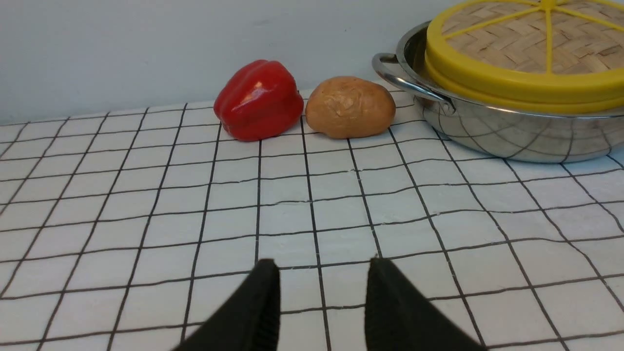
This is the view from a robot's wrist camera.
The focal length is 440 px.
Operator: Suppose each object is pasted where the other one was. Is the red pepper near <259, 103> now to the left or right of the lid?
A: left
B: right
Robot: B
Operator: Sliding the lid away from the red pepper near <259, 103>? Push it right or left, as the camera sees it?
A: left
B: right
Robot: B
